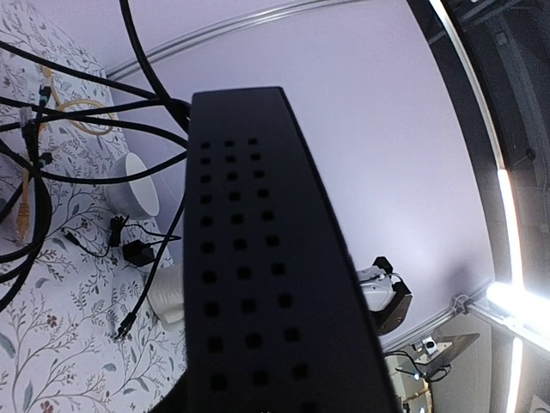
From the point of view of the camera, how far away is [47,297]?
220 mm

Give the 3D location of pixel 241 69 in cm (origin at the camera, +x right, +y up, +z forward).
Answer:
(-8.0, 34.8, 71.0)

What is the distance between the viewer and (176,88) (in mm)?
694

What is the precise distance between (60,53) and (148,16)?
22.3cm

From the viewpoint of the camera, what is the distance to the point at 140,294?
424 mm

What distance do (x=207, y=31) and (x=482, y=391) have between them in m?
4.320

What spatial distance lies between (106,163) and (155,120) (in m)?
0.245

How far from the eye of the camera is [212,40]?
696 millimetres

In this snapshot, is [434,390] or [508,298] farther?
[434,390]

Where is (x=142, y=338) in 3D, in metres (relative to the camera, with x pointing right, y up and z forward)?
(-0.189, -0.197, 0.366)

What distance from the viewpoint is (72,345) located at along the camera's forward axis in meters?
0.223

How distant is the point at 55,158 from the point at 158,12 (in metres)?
0.413

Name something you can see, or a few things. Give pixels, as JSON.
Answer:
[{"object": "switch", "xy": [258, 258]}]

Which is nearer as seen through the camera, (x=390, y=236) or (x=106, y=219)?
(x=106, y=219)

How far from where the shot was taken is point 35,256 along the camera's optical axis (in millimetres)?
221

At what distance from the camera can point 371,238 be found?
0.777 metres

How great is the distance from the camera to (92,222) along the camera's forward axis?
1.200 ft

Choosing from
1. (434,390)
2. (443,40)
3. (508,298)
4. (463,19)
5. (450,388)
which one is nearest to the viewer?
(508,298)
